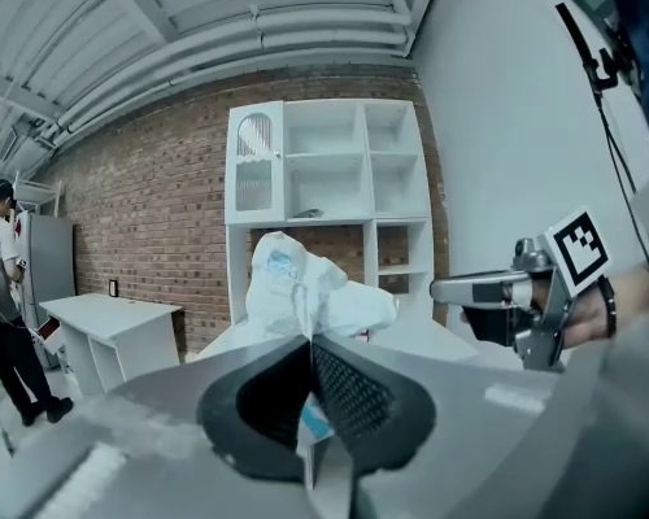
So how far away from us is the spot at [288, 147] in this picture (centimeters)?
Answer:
88.6 centimeters
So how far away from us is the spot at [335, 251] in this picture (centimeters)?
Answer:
115.9 centimeters
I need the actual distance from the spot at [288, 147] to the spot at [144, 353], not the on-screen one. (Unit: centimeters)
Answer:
140.3 centimeters
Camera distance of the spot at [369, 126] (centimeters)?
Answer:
99.4 centimeters
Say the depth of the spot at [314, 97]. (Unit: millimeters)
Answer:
1064 millimeters
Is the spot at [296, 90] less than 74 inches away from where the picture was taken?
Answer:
Yes
